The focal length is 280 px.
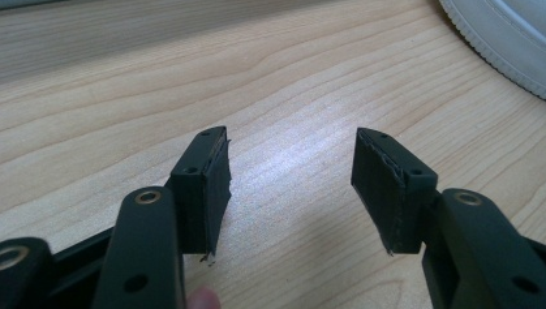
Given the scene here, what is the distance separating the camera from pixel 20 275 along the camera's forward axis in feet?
0.165

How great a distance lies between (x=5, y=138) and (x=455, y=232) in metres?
0.153

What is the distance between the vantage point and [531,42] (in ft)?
0.578

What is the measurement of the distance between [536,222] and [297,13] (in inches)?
6.94

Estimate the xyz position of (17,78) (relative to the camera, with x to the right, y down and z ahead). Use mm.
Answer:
(-110, -33, 121)

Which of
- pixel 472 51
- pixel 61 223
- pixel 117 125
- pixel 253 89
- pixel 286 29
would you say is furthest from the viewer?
pixel 472 51

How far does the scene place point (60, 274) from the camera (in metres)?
0.061

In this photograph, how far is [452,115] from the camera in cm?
16.7

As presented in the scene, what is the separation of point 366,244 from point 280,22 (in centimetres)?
13.5

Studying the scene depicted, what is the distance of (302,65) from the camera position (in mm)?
160

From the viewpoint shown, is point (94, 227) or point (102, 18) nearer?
point (94, 227)

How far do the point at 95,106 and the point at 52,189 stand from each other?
39mm

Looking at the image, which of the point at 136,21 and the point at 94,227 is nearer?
the point at 94,227

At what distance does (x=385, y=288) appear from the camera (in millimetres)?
113

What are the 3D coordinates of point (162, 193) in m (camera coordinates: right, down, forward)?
(-0.028, 0.010, 0.072)

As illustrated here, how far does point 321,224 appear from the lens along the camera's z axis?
0.393ft

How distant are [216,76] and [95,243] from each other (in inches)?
3.92

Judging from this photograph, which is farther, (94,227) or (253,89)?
(253,89)

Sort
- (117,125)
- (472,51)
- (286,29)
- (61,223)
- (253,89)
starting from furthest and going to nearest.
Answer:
1. (472,51)
2. (286,29)
3. (253,89)
4. (117,125)
5. (61,223)

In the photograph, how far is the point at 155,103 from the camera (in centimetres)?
13.0

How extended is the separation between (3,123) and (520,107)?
281 mm

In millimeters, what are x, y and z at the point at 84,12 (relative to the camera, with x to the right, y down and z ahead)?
(-97, -73, 145)

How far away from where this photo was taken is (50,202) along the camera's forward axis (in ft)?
0.336
